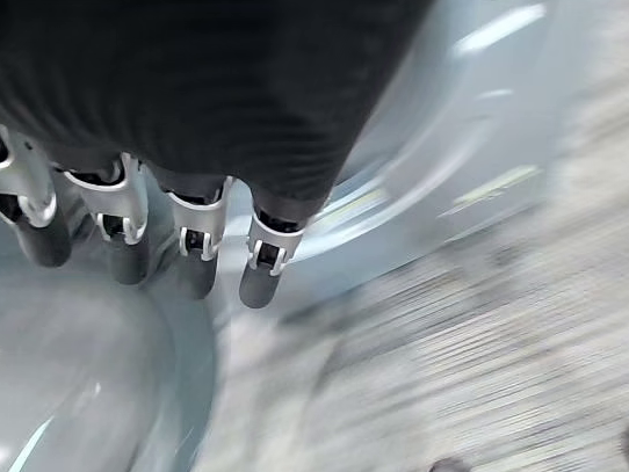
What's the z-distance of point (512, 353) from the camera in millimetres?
567
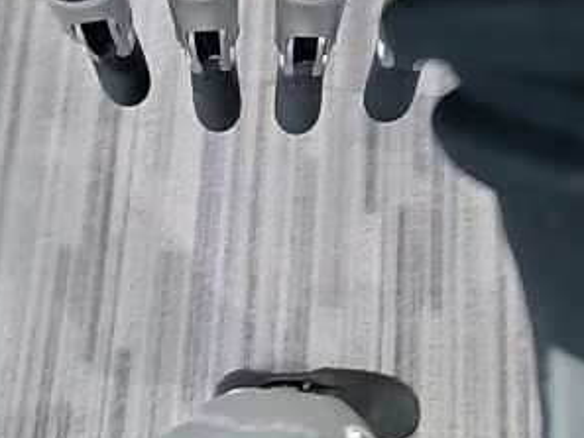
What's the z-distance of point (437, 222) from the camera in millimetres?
574
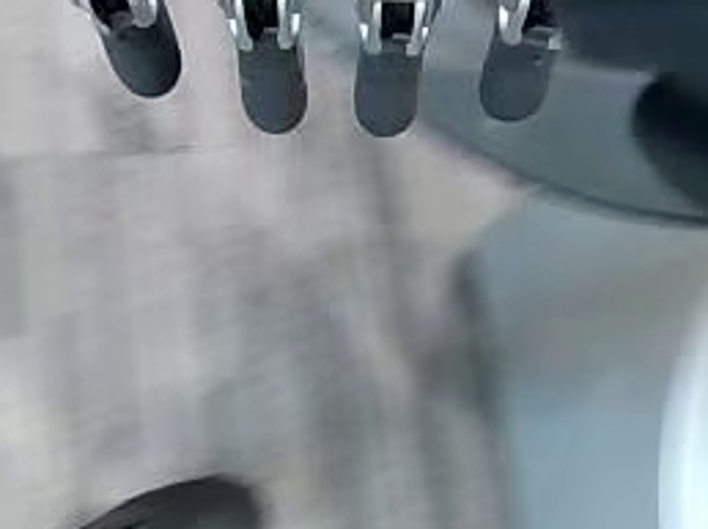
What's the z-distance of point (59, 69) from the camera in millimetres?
587
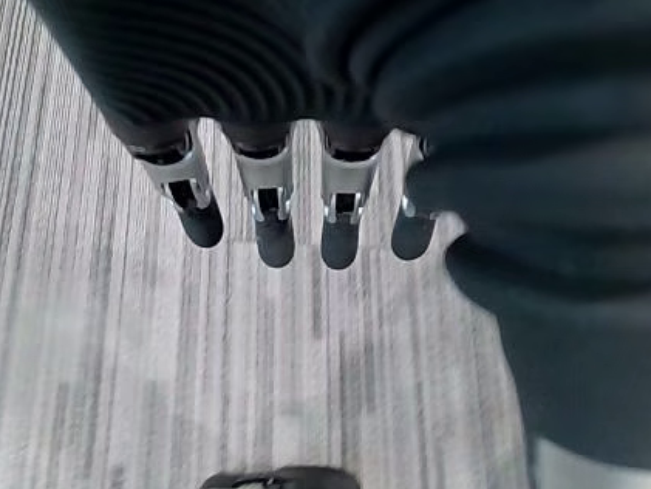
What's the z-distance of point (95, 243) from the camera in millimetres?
556
